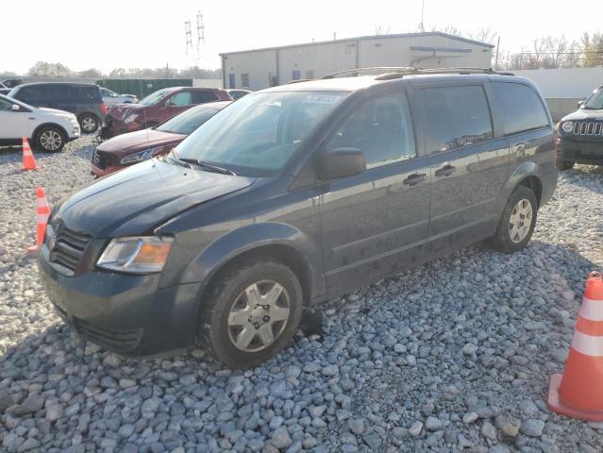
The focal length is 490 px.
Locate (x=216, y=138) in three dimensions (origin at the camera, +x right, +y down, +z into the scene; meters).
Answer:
(-0.71, -0.73, 4.05)

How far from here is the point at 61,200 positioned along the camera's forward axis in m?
3.63

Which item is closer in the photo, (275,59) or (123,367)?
(123,367)

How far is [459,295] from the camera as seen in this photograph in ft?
14.0

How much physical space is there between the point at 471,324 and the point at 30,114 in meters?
12.3

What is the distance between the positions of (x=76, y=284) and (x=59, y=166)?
364 inches

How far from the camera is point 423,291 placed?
4.36m

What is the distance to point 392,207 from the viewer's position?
378cm

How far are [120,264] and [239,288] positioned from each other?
715mm

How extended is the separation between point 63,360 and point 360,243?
2249mm

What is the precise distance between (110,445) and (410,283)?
2.85m

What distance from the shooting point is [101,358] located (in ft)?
11.0

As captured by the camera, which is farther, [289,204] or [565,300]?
[565,300]

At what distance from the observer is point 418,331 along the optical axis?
369 centimetres

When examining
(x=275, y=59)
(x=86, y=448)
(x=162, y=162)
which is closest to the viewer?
(x=86, y=448)

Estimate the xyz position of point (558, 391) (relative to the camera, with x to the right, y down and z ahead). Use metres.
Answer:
(1.51, 0.97, 2.86)

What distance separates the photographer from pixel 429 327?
12.3ft

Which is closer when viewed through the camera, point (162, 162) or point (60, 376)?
point (60, 376)

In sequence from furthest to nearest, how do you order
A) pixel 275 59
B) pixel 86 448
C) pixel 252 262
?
pixel 275 59
pixel 252 262
pixel 86 448

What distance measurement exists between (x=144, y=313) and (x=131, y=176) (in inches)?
51.3

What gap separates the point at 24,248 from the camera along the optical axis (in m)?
5.56

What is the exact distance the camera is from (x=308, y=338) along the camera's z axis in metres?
3.61

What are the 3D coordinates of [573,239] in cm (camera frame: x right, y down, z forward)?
(323, 15, 578)
